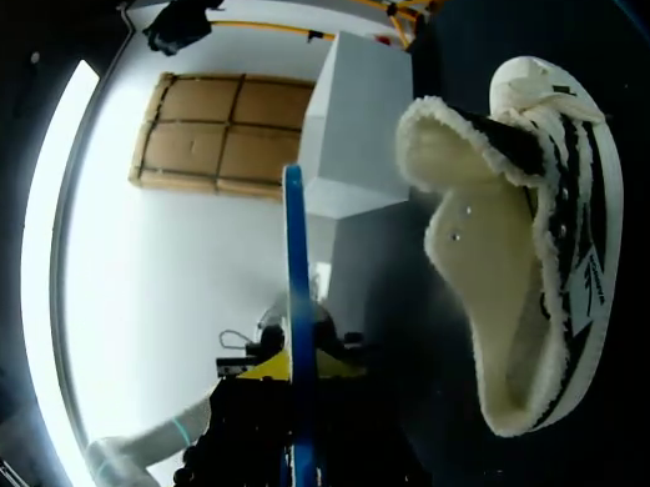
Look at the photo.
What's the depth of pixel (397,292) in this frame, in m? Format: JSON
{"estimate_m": 0.368}
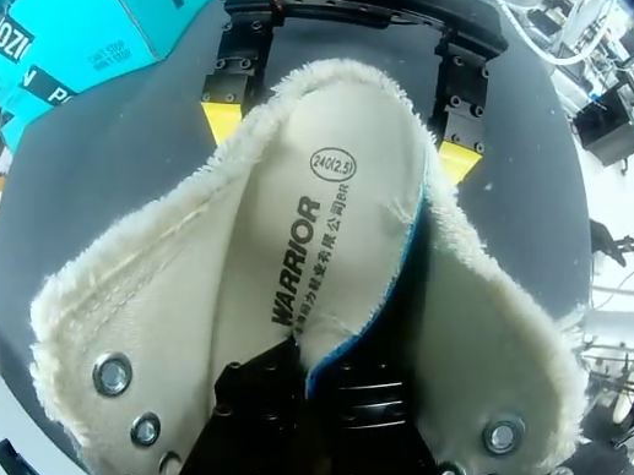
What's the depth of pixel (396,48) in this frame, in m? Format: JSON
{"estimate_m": 0.147}
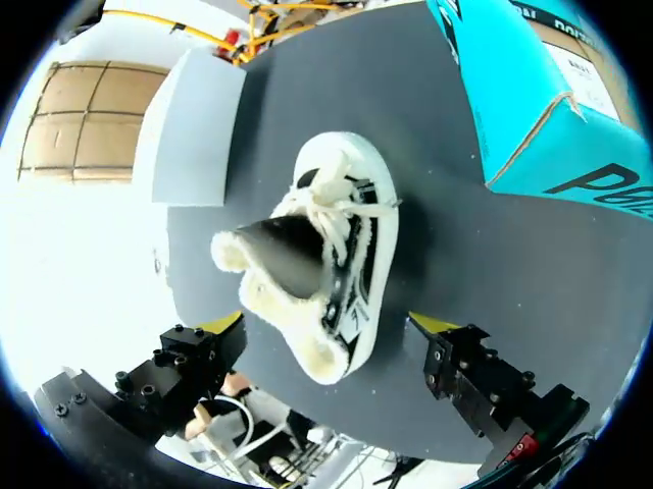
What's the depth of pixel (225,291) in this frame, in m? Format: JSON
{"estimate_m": 0.374}
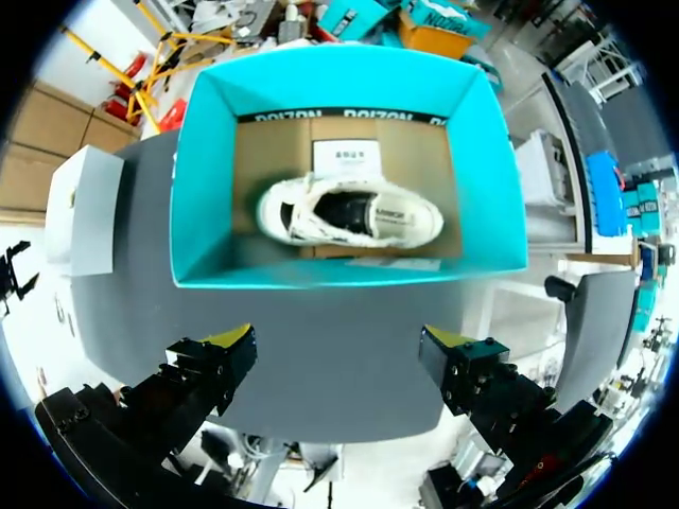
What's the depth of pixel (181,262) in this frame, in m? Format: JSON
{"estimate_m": 0.205}
